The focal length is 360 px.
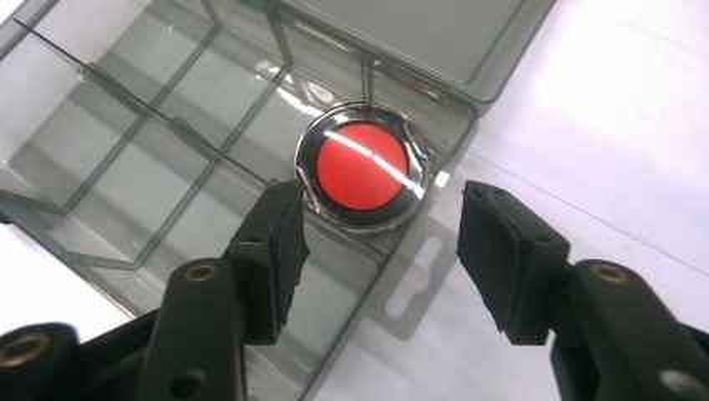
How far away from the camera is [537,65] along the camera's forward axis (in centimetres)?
18.0

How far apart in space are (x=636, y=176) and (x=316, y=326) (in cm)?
15.9

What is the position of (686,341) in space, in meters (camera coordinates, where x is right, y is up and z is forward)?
(0.049, -0.021, 0.053)

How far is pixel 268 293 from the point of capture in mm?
74

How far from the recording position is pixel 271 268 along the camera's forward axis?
0.074 metres

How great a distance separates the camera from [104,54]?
197mm

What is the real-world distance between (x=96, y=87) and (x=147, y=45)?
0.035 metres

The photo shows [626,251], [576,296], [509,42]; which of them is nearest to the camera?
[576,296]

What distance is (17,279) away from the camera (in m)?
0.170

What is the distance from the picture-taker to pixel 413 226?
0.539 feet

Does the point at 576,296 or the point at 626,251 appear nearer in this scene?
the point at 576,296

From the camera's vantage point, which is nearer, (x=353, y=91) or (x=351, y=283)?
(x=351, y=283)

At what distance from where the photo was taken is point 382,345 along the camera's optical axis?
153 millimetres

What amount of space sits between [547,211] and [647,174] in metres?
0.049

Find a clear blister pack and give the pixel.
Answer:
(365, 166)

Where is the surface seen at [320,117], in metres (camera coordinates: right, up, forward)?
(-0.015, 0.038, 0.165)

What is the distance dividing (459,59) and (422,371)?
5.84 inches

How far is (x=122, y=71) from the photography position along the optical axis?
193 millimetres
